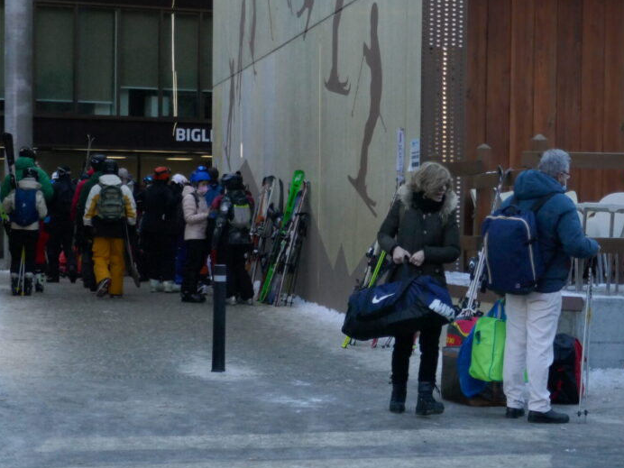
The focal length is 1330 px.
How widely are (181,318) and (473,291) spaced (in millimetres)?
6098

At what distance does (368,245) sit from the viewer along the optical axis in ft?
47.8

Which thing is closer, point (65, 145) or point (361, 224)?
point (361, 224)

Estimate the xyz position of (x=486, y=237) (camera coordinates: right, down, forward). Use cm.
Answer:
(117, 2, 893)

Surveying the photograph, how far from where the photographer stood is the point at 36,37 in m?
34.3

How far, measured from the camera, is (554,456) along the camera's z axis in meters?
7.75

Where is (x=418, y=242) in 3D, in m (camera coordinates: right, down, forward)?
(0.73, 0.06, 9.05)

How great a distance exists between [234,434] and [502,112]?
6.44m

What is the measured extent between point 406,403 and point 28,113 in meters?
16.9

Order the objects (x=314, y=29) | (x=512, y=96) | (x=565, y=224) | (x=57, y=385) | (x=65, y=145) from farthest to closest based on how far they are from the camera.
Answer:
(x=65, y=145) → (x=314, y=29) → (x=512, y=96) → (x=57, y=385) → (x=565, y=224)

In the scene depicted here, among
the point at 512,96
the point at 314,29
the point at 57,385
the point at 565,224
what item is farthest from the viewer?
the point at 314,29

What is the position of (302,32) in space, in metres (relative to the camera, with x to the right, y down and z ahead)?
(-0.13, -2.74, 18.06)

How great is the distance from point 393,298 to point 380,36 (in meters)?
6.25

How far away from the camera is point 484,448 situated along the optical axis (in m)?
7.98

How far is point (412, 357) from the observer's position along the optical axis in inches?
487

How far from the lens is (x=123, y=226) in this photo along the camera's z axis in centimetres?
1747

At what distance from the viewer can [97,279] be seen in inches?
692

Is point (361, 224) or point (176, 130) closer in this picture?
point (361, 224)

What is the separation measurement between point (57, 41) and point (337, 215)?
66.1 feet

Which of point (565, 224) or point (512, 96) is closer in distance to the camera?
point (565, 224)

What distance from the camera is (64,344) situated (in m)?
12.7

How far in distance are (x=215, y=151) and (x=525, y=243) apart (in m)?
17.9

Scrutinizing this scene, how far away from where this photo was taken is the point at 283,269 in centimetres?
1763
